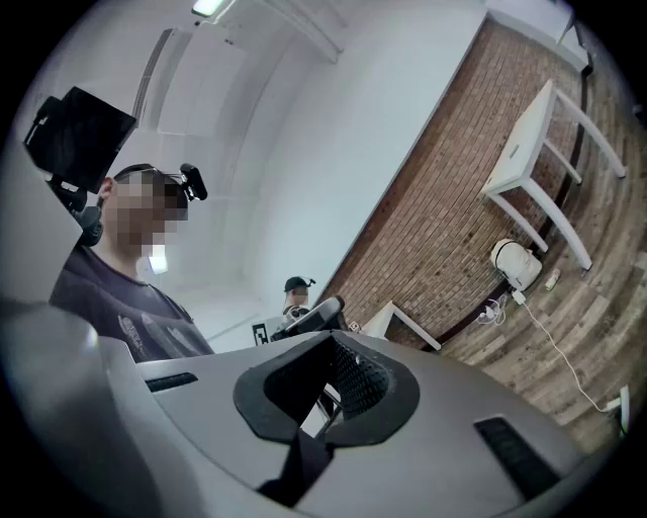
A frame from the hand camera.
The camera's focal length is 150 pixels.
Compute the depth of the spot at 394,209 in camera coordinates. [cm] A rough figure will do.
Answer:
I'd estimate 132 centimetres.
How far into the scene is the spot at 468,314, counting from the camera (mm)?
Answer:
1103 millimetres or so.
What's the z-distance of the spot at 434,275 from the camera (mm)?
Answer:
I'd say 1240 millimetres.
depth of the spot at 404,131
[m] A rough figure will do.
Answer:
It's roughly 0.96 metres from the lens.
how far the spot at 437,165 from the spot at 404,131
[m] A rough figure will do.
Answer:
Looks like 0.39 metres.
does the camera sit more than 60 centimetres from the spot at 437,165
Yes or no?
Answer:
Yes.
